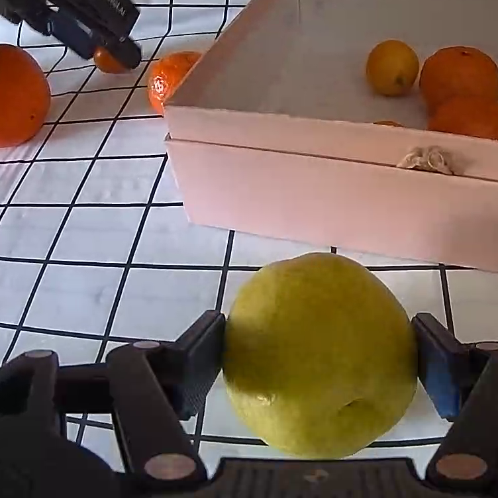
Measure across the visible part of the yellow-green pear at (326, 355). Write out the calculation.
Actual size ~ 4.9 cm
Endpoints: (222, 358), (416, 353)
Size in the image = sqrt((416 - 222)**2 + (358 - 353)**2) = 194 px
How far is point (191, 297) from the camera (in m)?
0.206
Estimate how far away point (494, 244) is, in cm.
19.4
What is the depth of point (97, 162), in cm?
27.3
